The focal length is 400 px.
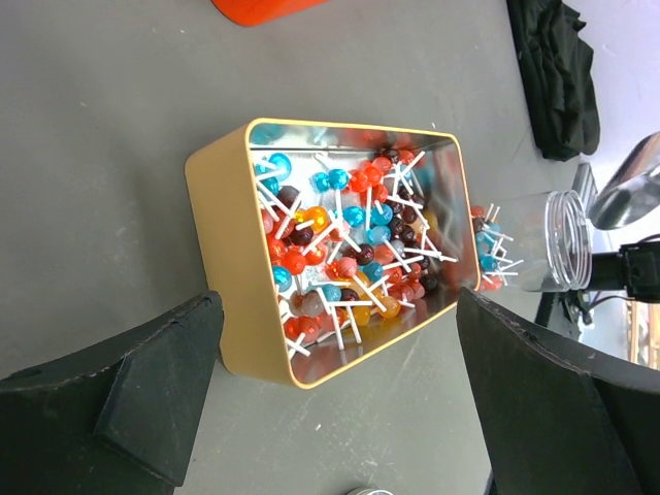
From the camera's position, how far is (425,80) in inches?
14.56

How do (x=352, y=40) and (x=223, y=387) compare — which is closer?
(x=223, y=387)

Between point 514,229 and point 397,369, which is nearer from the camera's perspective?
point 397,369

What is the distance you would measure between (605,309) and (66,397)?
3.157 feet

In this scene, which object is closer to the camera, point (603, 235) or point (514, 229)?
point (514, 229)

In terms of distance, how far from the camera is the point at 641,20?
673mm

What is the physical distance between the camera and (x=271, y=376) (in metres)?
0.170

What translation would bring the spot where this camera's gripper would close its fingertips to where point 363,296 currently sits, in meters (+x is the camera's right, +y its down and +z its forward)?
(0.017, 0.011, 0.104)

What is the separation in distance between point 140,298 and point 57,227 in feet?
0.138

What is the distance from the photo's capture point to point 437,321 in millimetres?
348

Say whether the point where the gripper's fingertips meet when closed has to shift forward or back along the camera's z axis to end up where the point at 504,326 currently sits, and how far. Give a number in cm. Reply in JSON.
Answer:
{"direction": "back", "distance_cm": 4.4}

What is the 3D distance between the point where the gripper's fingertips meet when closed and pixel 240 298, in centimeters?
4.9

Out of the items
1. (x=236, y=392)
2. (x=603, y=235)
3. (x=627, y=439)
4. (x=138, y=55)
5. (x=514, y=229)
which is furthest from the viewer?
(x=603, y=235)

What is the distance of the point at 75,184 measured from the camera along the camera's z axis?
0.157 meters

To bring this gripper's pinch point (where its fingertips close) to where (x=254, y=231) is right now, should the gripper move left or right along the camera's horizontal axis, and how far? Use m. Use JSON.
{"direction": "left", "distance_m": 0.033}

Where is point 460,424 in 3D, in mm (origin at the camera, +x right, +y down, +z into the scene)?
(113, 159, 360)

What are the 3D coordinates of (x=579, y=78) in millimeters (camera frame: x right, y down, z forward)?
(392, -272, 640)

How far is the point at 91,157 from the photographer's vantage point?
0.162 meters

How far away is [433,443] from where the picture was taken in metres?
0.324

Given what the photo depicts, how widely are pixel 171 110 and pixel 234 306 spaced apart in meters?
0.097

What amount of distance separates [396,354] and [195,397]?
201 mm

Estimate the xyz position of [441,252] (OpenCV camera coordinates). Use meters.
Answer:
(0.084, 0.003, 0.317)

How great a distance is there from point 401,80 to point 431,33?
9.1 centimetres

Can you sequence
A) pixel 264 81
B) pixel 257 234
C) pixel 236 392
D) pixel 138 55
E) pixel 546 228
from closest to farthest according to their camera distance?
pixel 257 234 < pixel 138 55 < pixel 236 392 < pixel 264 81 < pixel 546 228

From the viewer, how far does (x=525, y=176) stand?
54.9cm

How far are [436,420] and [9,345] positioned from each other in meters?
0.297

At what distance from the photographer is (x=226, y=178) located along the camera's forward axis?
0.549 feet
